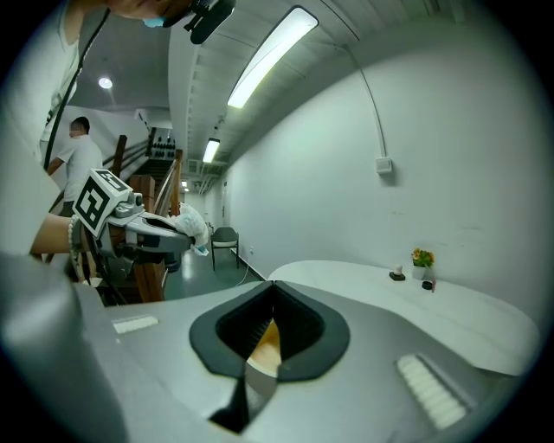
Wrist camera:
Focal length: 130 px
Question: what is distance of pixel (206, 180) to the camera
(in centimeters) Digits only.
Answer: 393.3

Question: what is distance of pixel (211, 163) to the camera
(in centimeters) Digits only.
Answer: 299.1

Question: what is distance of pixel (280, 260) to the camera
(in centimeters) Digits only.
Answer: 139.5

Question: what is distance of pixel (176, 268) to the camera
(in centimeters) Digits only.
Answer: 173.4

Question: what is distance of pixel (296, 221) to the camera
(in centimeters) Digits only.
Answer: 118.1

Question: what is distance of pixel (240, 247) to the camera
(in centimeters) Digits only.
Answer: 242.4

